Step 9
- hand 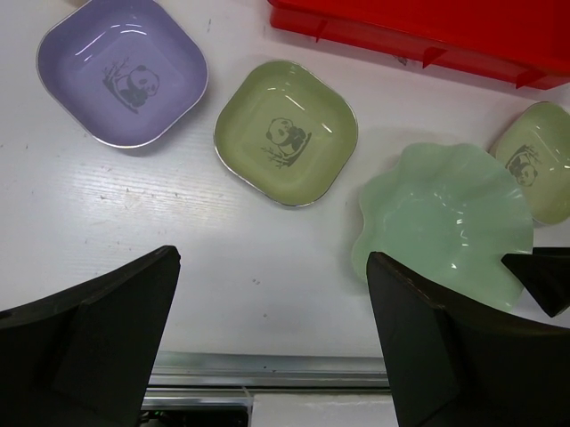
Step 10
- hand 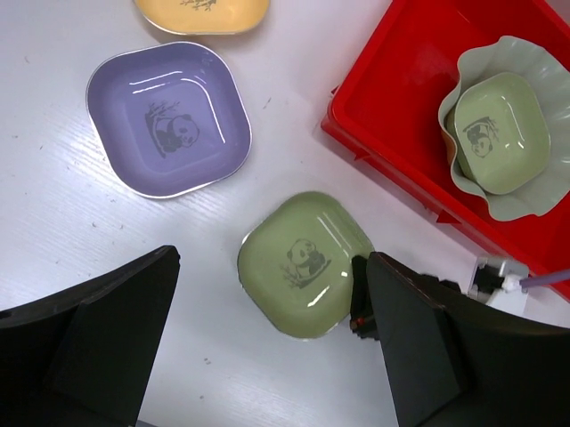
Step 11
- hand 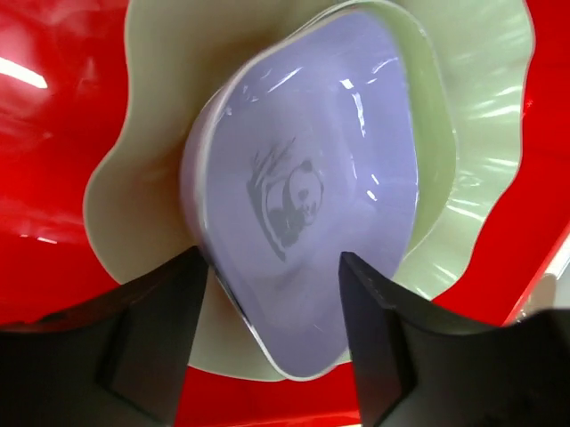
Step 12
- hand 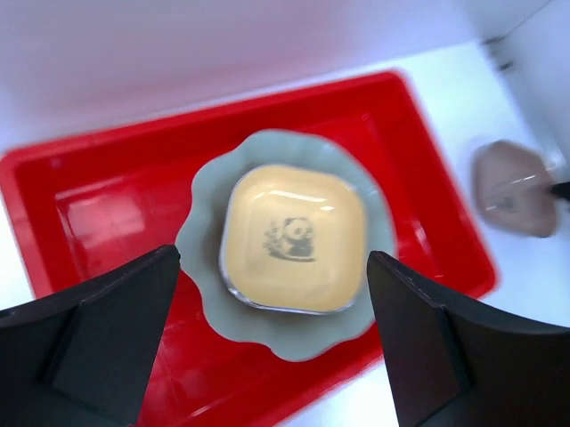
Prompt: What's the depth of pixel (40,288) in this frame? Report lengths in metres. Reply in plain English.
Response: Close to 0.257m.

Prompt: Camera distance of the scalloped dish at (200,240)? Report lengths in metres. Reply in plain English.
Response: The depth is 0.325m.

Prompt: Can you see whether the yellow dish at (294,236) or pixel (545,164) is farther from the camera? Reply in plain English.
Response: Looks like pixel (545,164).

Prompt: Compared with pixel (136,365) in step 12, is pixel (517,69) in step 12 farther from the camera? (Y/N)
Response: Y.

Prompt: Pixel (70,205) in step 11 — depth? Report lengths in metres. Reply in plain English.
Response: Its depth is about 0.163m.

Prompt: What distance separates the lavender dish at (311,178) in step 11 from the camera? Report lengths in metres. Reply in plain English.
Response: Its depth is about 0.180m.

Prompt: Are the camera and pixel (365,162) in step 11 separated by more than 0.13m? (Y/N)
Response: Y.

